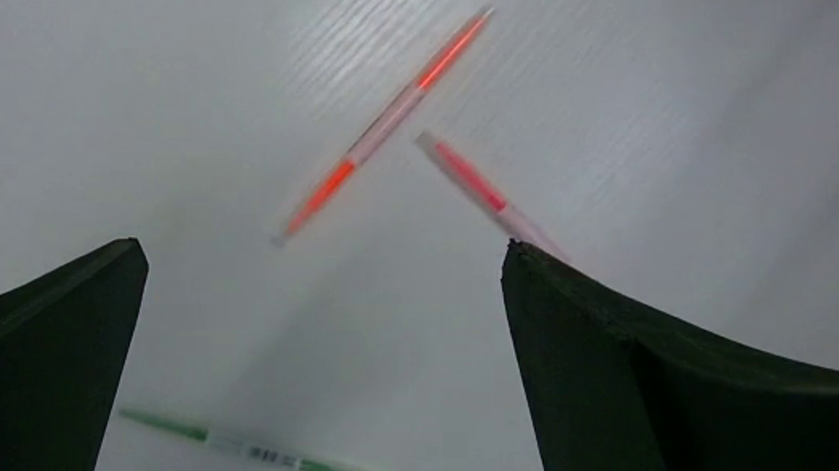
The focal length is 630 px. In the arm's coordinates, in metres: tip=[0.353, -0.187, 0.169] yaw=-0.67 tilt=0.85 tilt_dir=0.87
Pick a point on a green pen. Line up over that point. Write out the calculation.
Green pen: pixel (231, 444)
Where the gripper would land: (322, 207)
Error right in the picture: about -0.046 m
Error up in the picture: about -0.118 m
Picture right, in the arm's axes = (cos(yaw), sin(yaw)) = (cos(-0.67), sin(-0.67)) = (0.784, -0.621)
Picture up, in the arm's axes = (-sin(yaw), cos(yaw)) = (0.621, 0.784)
Move = error right * picture right + error up * picture up = -0.046 * (0.784, -0.621) + (-0.118) * (0.621, 0.784) = (-0.109, -0.064) m
Target = tip + move = (0.353, -0.187) + (-0.109, -0.064) = (0.244, -0.251) m
Length of the move = sqrt((-0.109)^2 + (-0.064)^2) = 0.126 m
Lined up before the move (within 0.02 m)? 0.126 >= 0.02, so no
